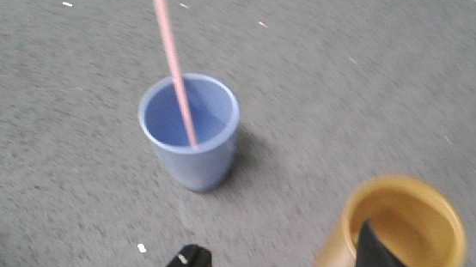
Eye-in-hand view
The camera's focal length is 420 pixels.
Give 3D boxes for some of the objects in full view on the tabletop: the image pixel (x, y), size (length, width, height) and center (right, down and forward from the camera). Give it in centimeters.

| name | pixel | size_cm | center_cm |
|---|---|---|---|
| blue cup | [215, 110] | [7.7, 7.5, 10.7] | [-3.8, 1.1, 39.7] |

